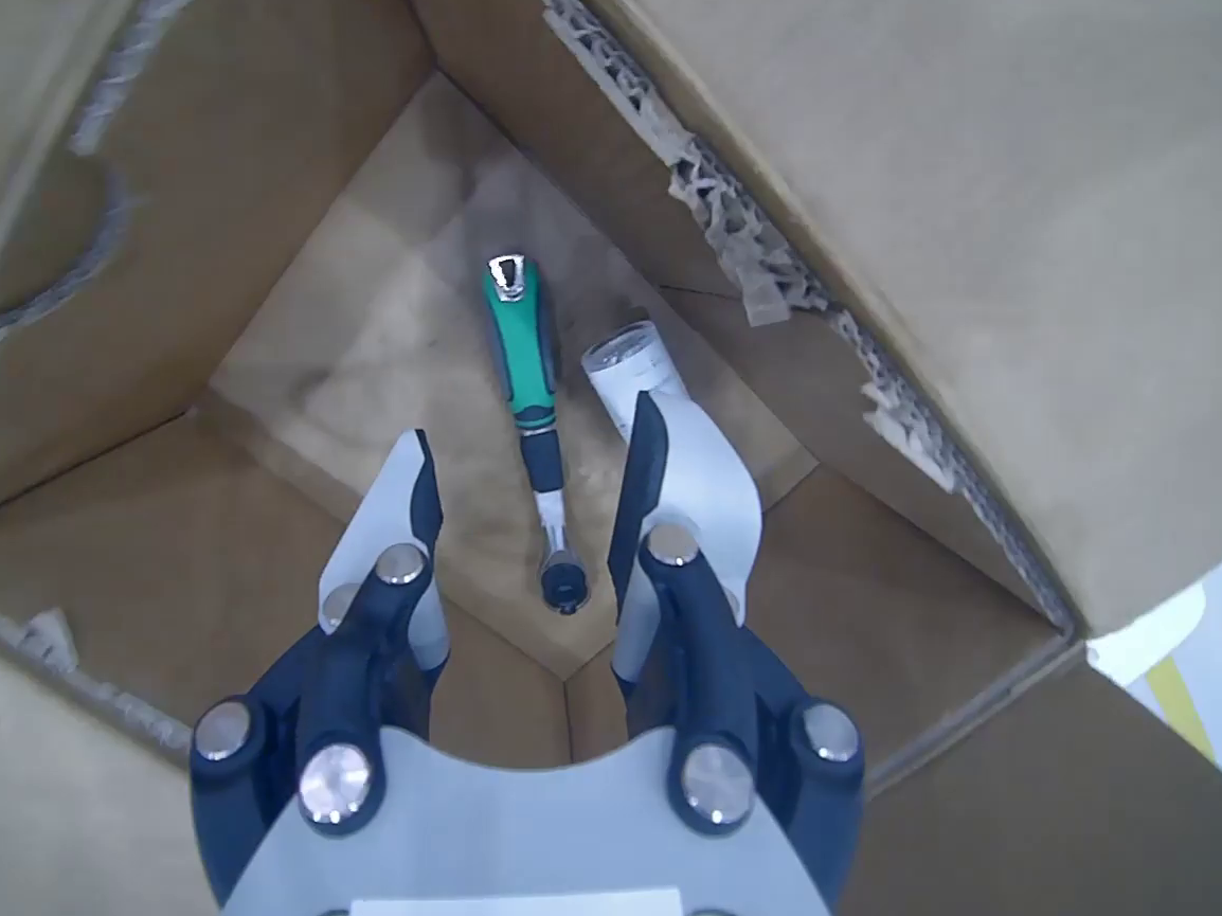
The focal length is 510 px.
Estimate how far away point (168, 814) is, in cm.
14.8
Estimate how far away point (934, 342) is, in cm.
11.8
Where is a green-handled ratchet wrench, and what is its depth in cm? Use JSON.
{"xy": [523, 349], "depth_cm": 25.0}
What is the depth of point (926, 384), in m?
0.122
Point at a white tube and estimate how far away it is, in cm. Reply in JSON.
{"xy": [625, 361], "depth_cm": 22.4}
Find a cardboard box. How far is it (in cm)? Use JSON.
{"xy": [842, 117], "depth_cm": 10.1}
